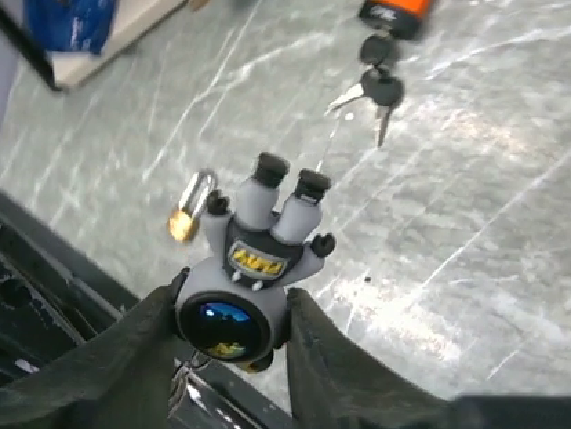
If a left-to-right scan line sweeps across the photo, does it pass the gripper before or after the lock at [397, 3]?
Before
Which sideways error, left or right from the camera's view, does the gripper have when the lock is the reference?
Left
